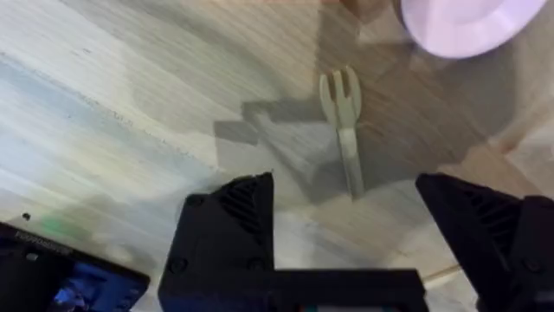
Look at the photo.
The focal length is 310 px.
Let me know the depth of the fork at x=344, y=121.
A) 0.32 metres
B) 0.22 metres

B) 0.22 metres

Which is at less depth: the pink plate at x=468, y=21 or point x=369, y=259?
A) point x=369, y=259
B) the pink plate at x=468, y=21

B) the pink plate at x=468, y=21

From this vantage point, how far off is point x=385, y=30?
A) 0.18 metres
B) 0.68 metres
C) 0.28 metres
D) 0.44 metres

A) 0.18 metres

